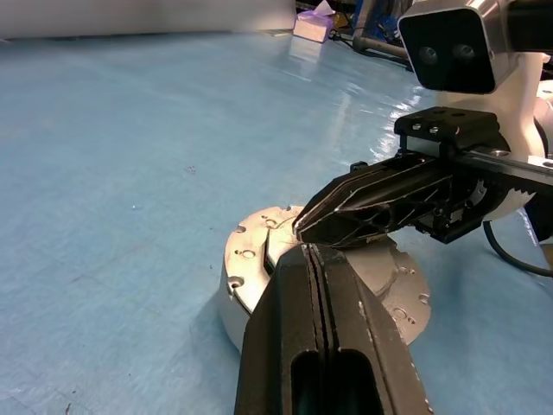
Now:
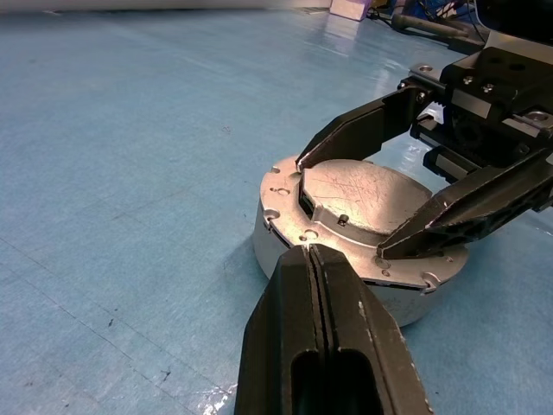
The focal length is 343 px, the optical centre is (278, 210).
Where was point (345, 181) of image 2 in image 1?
moved
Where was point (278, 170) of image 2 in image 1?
[244, 229]
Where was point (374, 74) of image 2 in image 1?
[337, 100]
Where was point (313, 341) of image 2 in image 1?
on the gripper
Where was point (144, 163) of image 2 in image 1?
[105, 214]
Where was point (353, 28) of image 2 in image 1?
[316, 50]
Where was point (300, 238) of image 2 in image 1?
hidden
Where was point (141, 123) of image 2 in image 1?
[101, 166]
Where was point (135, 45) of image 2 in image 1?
[94, 75]
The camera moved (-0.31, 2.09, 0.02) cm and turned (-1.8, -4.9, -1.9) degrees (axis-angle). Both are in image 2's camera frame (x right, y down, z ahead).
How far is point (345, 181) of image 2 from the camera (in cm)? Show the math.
Same point in image 1: it moved, so can't triangulate
Depth by eye ~ 14.7 cm
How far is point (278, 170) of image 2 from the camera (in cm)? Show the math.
Same point in image 1: (244, 229)
Lens distortion: small
Corrected for the turn = (244, 229) rotated by (1.8, 4.9, 1.9) degrees = (273, 217)
Shift in y = 217 - 170 = 47 px
Pixels from centre = 217 - 210 = 7 px
Depth = (focal length * move down - pixels from centre * move ahead) / shift = (343 * 2.09 - 7 * 0.02) / 47 = (716.87 - 0.14) / 47 = 716.73 / 47 = 15.2 cm
